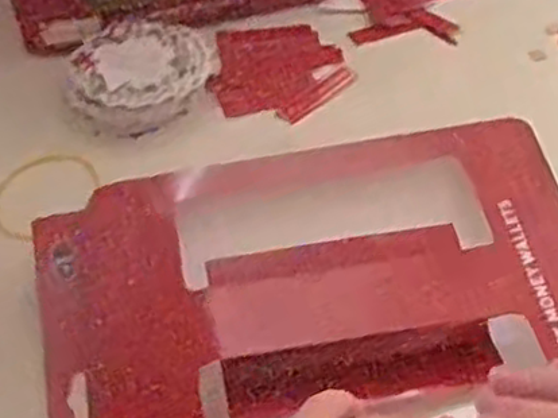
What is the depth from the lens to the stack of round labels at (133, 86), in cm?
50.9
